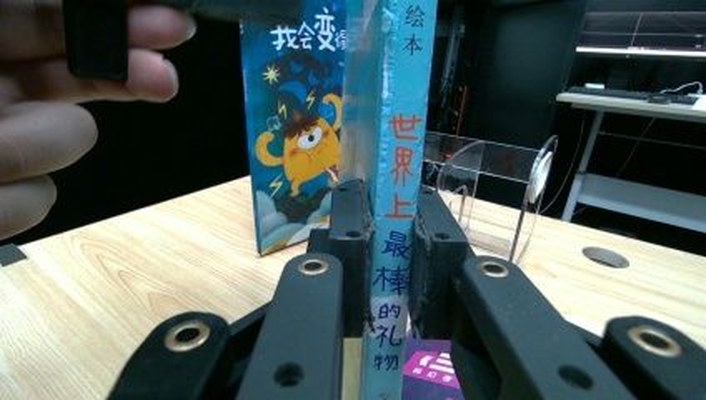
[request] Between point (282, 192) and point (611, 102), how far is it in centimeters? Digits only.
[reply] 133.4
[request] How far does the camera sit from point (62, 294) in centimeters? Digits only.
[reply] 33.6
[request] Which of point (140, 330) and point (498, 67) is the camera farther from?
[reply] point (498, 67)
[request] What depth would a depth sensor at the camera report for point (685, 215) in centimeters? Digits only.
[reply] 152.6
